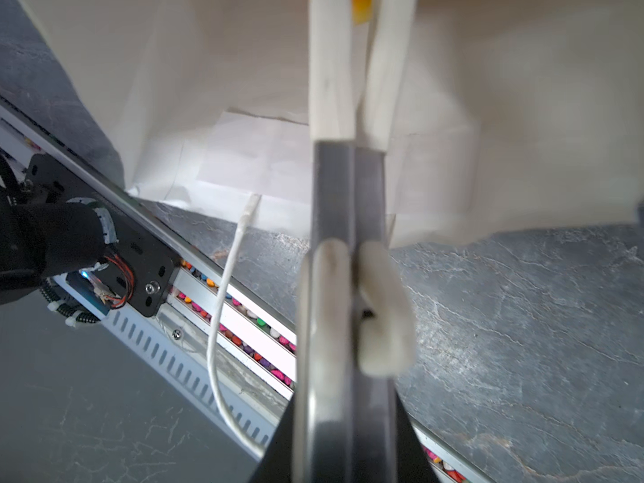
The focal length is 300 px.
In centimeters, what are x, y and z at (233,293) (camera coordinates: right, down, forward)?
(-8.5, 4.6, 30.2)

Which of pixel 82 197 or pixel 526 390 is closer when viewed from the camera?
pixel 526 390

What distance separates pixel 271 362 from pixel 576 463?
0.853ft

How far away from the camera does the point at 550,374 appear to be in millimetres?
224

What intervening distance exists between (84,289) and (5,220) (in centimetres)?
15.6

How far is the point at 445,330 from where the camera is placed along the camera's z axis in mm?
243

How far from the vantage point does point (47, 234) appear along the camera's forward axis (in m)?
0.263

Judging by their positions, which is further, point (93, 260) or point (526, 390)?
point (93, 260)

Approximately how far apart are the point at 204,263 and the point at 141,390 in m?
0.159

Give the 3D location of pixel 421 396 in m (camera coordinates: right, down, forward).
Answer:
(0.086, 0.122, 0.258)

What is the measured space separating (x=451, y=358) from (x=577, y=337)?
0.092 meters

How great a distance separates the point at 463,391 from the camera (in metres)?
0.246

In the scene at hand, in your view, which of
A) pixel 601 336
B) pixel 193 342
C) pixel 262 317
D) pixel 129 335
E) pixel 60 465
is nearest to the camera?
pixel 601 336

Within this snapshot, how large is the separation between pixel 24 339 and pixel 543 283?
1.825ft

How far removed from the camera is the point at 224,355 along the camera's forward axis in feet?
1.021

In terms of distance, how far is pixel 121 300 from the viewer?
326 mm

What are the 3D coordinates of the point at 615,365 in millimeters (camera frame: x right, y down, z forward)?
(214, 85, 210)

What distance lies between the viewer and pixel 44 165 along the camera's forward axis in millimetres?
332

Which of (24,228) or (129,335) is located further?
(129,335)

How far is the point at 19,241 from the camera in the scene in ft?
0.758

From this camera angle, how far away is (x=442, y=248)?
23.1 cm

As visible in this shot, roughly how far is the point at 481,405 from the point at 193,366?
0.273 meters

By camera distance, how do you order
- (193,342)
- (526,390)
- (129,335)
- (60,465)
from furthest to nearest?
1. (60,465)
2. (129,335)
3. (193,342)
4. (526,390)
